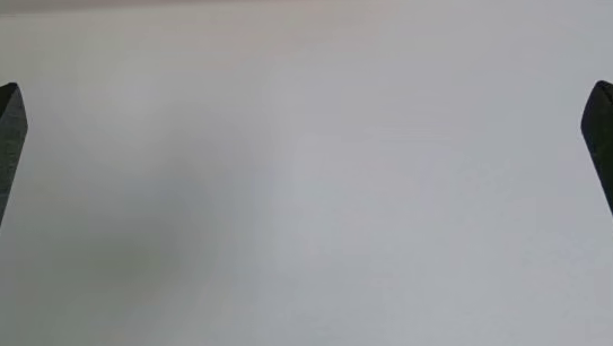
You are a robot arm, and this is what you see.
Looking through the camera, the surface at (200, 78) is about 13 inches away.
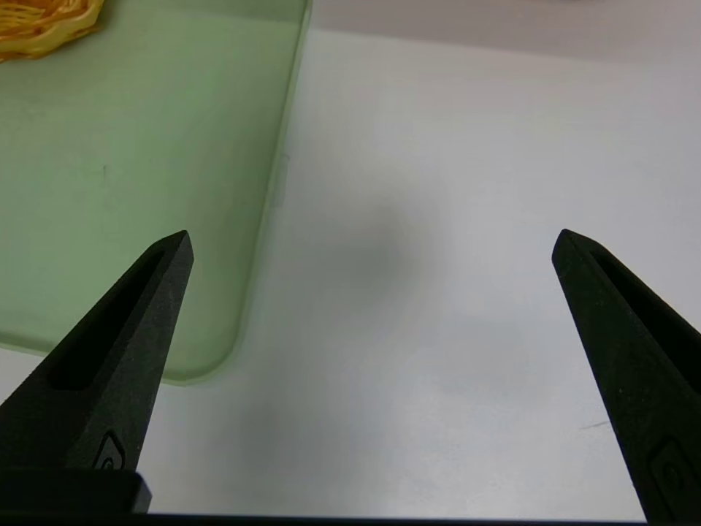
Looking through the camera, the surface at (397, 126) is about 11 inches away.
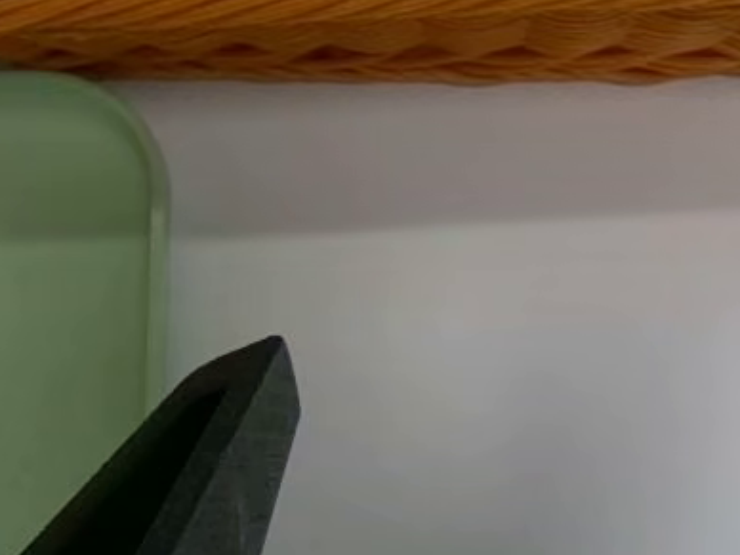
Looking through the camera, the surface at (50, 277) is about 13 inches away.
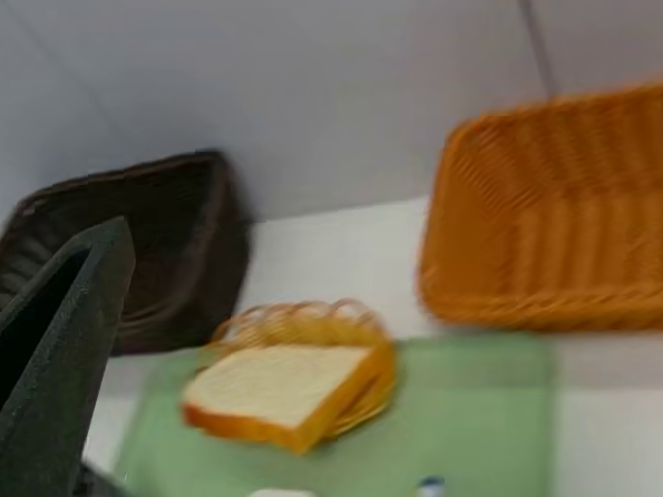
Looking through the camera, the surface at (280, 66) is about 23 inches away.
